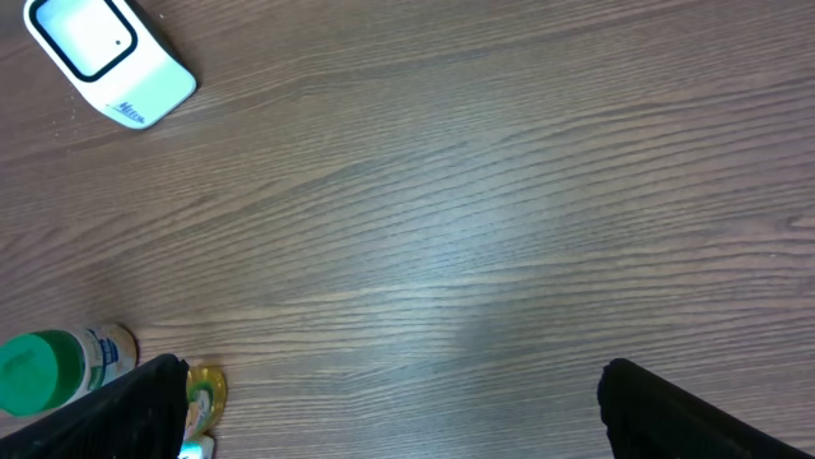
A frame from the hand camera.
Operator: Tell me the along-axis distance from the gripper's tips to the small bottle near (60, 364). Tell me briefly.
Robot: The approach-axis offset between the TCP and the small bottle near (60, 364) is 18.6 cm.
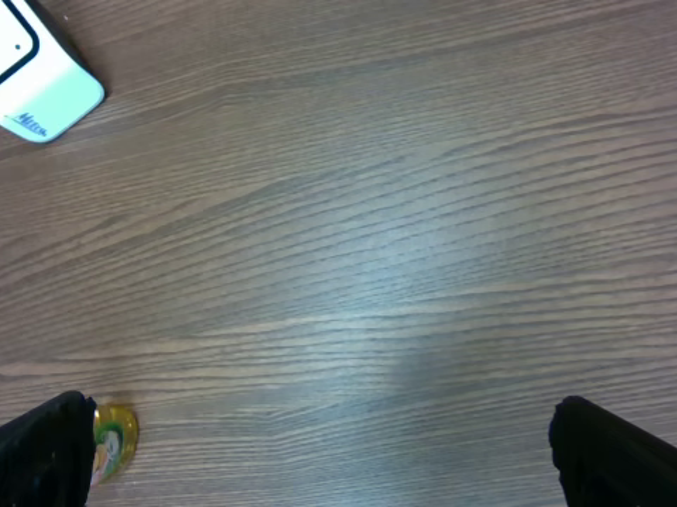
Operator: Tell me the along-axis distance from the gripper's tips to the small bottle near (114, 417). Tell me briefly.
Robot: The approach-axis offset between the TCP and the small bottle near (114, 417) is 21.3 cm.
